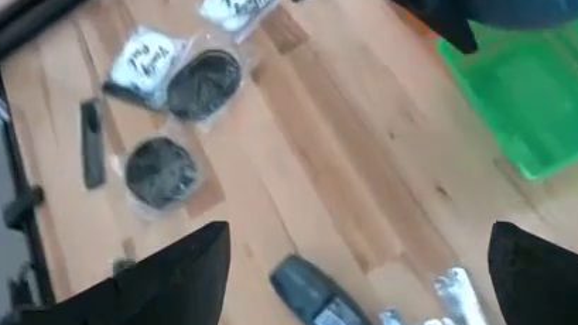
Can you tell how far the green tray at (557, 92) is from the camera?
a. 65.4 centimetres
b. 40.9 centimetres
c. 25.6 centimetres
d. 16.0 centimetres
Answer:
b.
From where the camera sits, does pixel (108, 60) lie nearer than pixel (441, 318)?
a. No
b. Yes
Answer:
a.
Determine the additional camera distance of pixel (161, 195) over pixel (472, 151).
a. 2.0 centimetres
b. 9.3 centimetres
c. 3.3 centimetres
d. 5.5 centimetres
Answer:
b.
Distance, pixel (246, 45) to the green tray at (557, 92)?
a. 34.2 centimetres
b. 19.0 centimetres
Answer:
a.
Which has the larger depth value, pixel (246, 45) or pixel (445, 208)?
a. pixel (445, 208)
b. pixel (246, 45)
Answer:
b.
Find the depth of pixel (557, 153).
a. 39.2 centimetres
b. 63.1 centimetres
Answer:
a.
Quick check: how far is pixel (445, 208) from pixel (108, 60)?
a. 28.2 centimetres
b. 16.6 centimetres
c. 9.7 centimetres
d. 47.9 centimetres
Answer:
d.
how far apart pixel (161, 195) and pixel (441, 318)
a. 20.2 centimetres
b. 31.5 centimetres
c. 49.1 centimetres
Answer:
b.
